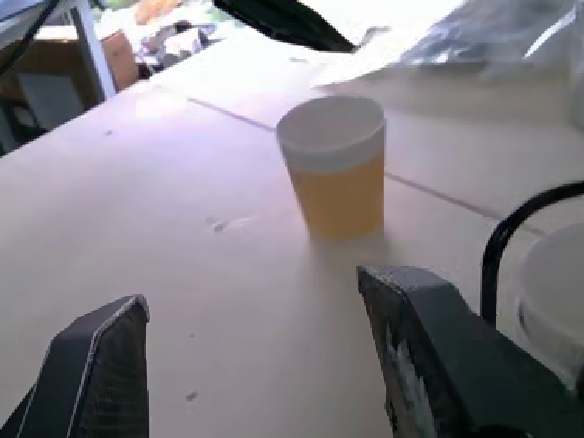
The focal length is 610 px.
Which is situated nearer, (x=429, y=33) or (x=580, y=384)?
(x=580, y=384)

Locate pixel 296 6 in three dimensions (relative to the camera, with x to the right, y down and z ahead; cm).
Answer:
(0.1, -11.5, 34.3)

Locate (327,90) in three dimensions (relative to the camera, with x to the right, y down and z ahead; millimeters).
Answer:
(34, -128, 636)

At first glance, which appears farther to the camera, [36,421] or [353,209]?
[353,209]

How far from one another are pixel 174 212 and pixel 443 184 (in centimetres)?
21.2

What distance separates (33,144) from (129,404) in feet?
2.24

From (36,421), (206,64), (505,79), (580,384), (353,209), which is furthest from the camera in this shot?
(206,64)

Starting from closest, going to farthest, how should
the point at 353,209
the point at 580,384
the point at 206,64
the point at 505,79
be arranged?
the point at 580,384
the point at 353,209
the point at 505,79
the point at 206,64

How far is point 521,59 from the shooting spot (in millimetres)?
580

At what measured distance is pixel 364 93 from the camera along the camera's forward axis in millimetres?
589

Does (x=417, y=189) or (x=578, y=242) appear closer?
(x=578, y=242)

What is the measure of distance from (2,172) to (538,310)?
1.962ft

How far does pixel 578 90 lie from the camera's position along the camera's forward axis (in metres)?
0.49

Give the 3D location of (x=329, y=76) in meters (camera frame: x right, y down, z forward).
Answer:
(0.037, -0.149, 0.665)

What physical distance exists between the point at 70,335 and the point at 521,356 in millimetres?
55

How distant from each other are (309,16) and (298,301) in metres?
0.17

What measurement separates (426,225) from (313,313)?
4.21 inches

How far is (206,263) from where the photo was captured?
43.8 centimetres

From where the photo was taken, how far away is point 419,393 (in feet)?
0.25

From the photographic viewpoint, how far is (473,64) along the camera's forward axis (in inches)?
23.55

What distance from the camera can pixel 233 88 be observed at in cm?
69.6

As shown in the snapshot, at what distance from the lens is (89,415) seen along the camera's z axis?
66 mm

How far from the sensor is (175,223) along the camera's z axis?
19.37 inches
